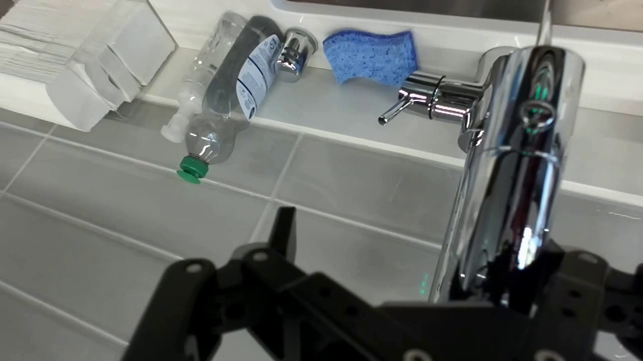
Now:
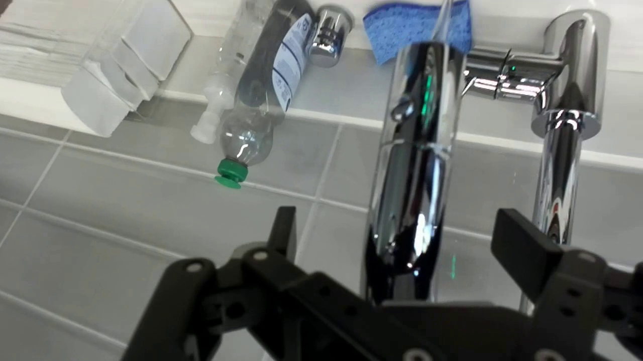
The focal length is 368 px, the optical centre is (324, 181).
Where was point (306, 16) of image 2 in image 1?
[274, 36]
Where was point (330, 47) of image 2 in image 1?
[293, 65]
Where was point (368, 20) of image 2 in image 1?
[327, 43]
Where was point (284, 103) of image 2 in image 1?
[247, 111]
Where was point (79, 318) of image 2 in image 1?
[41, 297]
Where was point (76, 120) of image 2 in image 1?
[58, 114]
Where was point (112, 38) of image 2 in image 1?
[98, 44]
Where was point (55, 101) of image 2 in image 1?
[39, 95]
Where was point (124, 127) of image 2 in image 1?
[105, 125]
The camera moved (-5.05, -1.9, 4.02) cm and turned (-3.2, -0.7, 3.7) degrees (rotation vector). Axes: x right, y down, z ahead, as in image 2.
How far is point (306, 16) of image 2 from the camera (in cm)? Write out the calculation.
Match in image 1: (274, 36)
Lens distortion: small
Corrected for the turn = (274, 36) rotated by (3.2, 0.7, -3.7) degrees = (267, 15)
Shift in x = 267 - 306 = -39 px
Pixels from centre = 267 - 324 = -57 px
Depth = (focal length * move right - pixels from centre * move ahead) / shift = (368 * (-5.05) - (-57) * 4.02) / (-39) = (-1858.4 - (-229.14)) / (-39) = -1629.26 / (-39) = 41.8 cm
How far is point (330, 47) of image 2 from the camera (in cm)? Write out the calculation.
Match in image 1: (293, 65)
Lens distortion: small
Corrected for the turn = (293, 65) rotated by (3.2, 0.7, -3.7) degrees = (289, 44)
Shift in x = 289 - 330 = -41 px
Pixels from centre = 289 - 324 = -35 px
Depth = (focal length * move right - pixels from centre * move ahead) / shift = (368 * (-5.05) - (-35) * 4.02) / (-41) = (-1858.4 - (-140.7)) / (-41) = -1717.7 / (-41) = 41.9 cm
